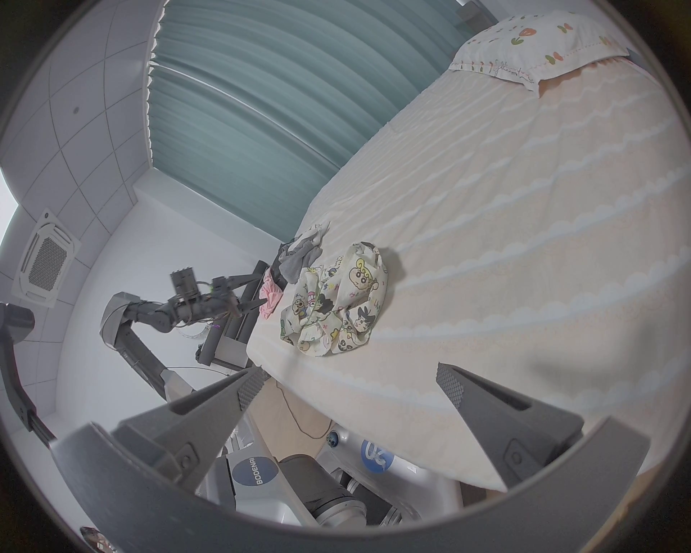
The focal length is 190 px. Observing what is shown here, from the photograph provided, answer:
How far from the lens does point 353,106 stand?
1112 mm

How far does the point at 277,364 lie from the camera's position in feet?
1.767

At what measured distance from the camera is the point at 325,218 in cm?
90.5

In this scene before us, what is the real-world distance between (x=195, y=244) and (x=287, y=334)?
2.624m

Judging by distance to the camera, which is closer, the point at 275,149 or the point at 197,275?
the point at 275,149

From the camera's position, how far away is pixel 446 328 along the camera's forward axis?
7.49 inches

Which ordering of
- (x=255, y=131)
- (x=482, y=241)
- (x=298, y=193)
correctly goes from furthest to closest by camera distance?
(x=298, y=193)
(x=255, y=131)
(x=482, y=241)

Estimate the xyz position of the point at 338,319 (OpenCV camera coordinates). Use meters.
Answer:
(-0.011, 0.073, 0.318)

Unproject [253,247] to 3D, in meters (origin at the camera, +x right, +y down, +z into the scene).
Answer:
(-1.366, -0.443, 2.611)

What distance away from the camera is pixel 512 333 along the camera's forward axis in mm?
129

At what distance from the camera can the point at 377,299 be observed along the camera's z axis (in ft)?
0.922

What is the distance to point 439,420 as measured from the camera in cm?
14.3

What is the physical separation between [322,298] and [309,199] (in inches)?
76.26

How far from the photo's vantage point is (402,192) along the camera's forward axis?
0.404 m

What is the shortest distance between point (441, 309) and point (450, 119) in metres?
0.522

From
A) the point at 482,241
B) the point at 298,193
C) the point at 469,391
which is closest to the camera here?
the point at 469,391

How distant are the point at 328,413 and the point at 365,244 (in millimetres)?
301

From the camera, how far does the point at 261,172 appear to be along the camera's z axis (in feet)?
5.821

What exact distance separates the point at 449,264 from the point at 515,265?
84mm

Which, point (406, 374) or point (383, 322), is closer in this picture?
point (406, 374)

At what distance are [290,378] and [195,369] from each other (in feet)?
8.461

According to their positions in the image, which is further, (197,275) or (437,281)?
(197,275)

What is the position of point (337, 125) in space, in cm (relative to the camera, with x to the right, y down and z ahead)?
(-5.9, -124.5, 126.9)
